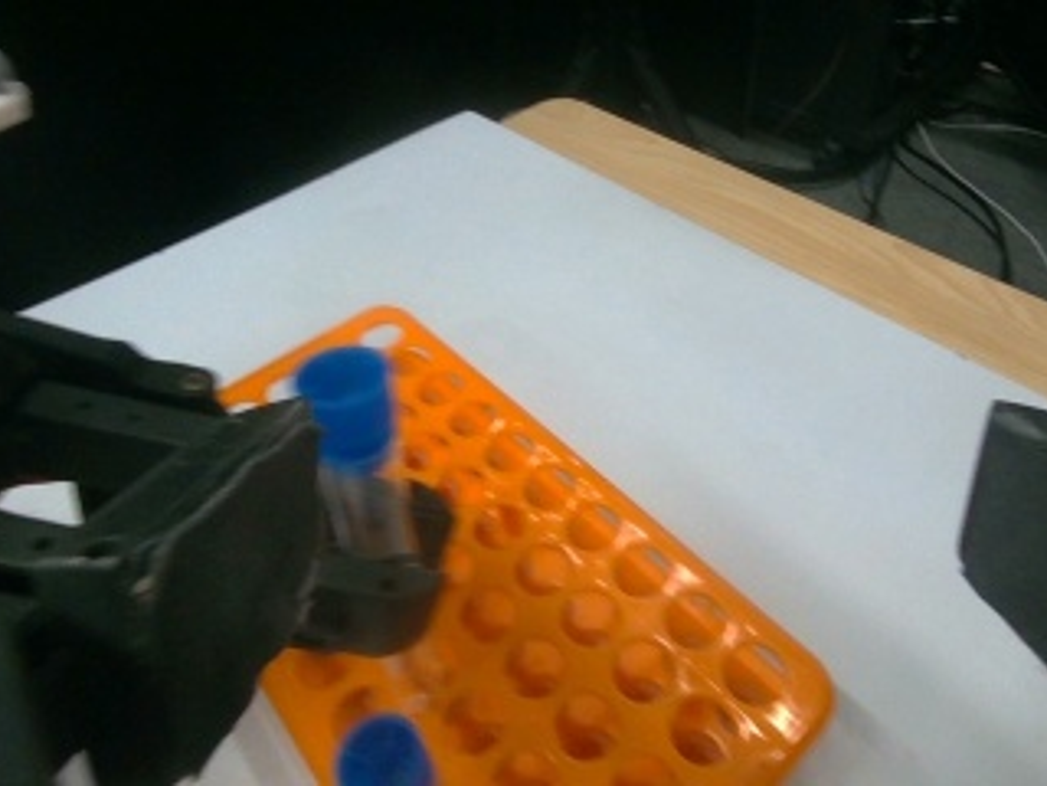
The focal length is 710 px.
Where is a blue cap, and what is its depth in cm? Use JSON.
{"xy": [374, 748], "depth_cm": 13.1}
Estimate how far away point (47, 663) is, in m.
0.056
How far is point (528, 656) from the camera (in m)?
0.211
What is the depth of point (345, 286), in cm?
41.6
